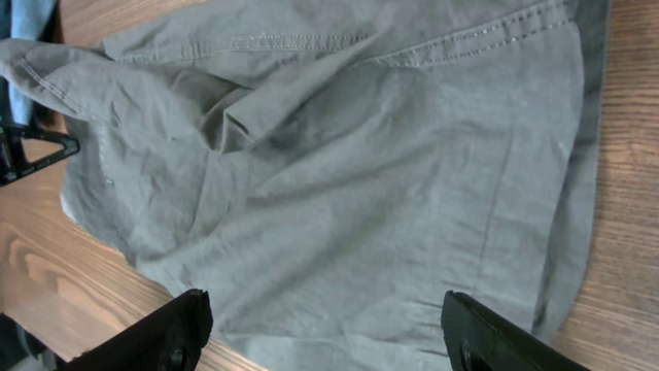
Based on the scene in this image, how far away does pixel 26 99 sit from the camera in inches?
16.20

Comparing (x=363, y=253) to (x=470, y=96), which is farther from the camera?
(x=363, y=253)

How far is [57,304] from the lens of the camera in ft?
1.87

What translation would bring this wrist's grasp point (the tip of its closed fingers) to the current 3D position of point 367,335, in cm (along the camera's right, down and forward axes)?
(3.0, 7.3, 14.5)

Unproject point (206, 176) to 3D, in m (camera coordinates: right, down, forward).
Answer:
(-0.107, -0.007, 0.299)

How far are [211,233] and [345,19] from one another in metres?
0.21

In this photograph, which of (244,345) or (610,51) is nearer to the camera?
(610,51)

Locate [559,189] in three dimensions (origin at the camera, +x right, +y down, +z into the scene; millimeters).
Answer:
(116, 2, 165)

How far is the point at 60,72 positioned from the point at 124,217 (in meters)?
0.16

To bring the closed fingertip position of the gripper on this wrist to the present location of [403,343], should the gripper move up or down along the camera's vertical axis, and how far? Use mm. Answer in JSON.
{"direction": "down", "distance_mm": 73}

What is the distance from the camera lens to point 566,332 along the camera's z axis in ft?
0.58

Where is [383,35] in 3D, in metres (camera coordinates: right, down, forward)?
(0.033, -0.086, 0.192)

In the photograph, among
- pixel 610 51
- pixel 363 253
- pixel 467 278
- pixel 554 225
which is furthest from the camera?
pixel 363 253

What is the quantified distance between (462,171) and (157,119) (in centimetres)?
24.7

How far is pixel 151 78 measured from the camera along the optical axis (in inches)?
10.85

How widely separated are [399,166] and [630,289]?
127 mm

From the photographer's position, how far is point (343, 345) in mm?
253

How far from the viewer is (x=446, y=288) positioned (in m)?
0.21

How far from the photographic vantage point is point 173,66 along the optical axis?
0.935ft

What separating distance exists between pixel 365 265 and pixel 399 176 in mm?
68

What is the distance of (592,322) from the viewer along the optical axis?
6.65 inches

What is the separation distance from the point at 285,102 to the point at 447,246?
13.7 cm

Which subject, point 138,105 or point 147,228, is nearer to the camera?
point 138,105

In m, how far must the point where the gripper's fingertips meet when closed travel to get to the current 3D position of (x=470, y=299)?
0.04

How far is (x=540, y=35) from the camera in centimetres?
15.5

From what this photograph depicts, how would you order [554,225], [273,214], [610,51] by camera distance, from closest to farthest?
[610,51], [554,225], [273,214]

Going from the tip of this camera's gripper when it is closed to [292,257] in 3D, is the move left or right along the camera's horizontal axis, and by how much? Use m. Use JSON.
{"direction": "left", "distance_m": 0.025}
